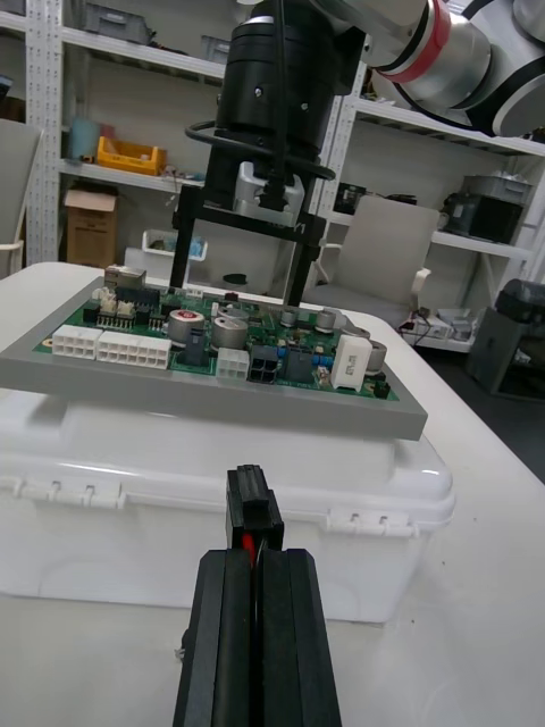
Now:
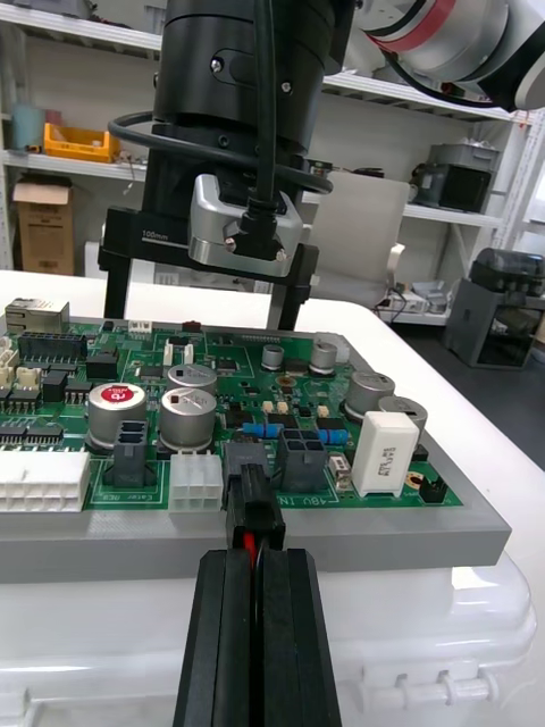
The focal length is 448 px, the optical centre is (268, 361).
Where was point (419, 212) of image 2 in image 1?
[449, 240]
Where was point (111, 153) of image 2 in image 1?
[158, 167]
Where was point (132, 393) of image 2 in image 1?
[196, 315]
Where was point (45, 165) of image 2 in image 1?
[97, 174]
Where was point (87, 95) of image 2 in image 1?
[140, 113]
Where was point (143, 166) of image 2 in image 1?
[187, 179]
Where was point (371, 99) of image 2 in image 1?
[409, 129]
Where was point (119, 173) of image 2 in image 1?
[164, 185]
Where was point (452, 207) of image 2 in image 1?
[482, 237]
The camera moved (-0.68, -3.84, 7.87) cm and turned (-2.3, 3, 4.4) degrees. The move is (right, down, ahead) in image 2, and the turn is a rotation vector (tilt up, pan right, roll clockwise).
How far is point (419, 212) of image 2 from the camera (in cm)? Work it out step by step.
Match in image 1: (449, 240)
Lens distortion: small
Corrected for the turn = (449, 240) rotated by (2.3, -3, -4.4) degrees = (414, 210)
Parallax in x = 414 - 419 = -5 px, too small to triangulate
Depth by eye ~ 267.4 cm
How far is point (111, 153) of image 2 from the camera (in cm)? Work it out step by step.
Match in image 1: (158, 167)
Lens distortion: small
Corrected for the turn = (158, 167) rotated by (2.3, -3, -4.4) degrees = (115, 152)
Parallax in x = 115 - 111 = 4 px, too small to triangulate
Depth by eye ~ 224.7 cm
